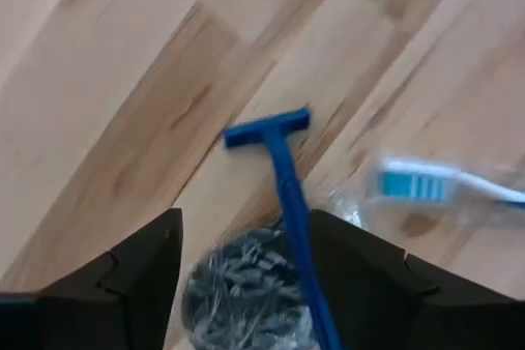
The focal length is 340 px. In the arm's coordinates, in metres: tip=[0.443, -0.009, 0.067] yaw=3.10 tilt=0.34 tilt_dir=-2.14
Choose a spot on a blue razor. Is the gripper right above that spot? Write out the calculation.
Blue razor: pixel (280, 178)
Going straight down, the gripper lands at: (218, 205)
Gap right in the picture ≈ 0.021 m
Gap up in the picture ≈ 0.015 m
Picture right, in the arm's axes = (cos(yaw), sin(yaw)) = (cos(3.10), sin(3.10)) = (-0.999, 0.042)
Picture up, in the arm's axes = (-sin(yaw), cos(yaw)) = (-0.042, -0.999)
Move = gap right × picture right + gap up × picture up = 0.021 × (-0.999, 0.042) + 0.015 × (-0.042, -0.999) = (-0.022, -0.014) m
Target = tip + move = (0.443, -0.009) + (-0.022, -0.014) = (0.421, -0.023) m
Length of the move = √((-0.022)² + (-0.014)²) = 0.026 m
Lined up (within 0.02 m)? 0.026 ≥ 0.02, so no
